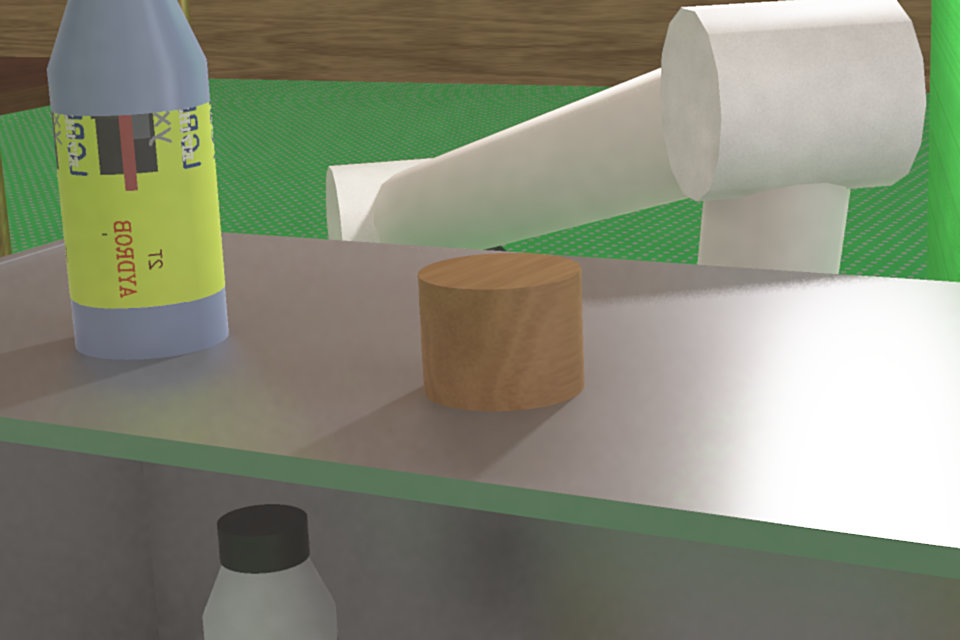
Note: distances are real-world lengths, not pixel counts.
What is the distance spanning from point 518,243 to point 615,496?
2052mm

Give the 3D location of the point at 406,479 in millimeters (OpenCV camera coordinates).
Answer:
(-17, 36, 402)

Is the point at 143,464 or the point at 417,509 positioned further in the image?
the point at 143,464

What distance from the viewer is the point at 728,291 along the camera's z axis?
0.55m

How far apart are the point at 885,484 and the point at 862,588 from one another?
8.62 inches

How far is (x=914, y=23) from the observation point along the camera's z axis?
12.163 ft

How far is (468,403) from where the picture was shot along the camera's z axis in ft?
1.46

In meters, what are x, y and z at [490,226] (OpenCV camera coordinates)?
(0.005, -0.045, 0.857)

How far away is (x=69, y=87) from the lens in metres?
0.49

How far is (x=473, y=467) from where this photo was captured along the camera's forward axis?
0.40 metres

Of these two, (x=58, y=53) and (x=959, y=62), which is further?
(x=959, y=62)

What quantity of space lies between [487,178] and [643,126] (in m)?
0.15

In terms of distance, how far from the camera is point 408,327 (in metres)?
0.53

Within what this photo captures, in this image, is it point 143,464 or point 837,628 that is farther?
point 143,464

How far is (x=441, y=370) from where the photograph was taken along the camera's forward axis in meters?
0.45

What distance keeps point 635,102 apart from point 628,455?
0.32 metres

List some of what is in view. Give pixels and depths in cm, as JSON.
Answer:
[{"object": "cylinder", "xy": [501, 331], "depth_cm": 43.8}]

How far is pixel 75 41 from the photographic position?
0.49 meters
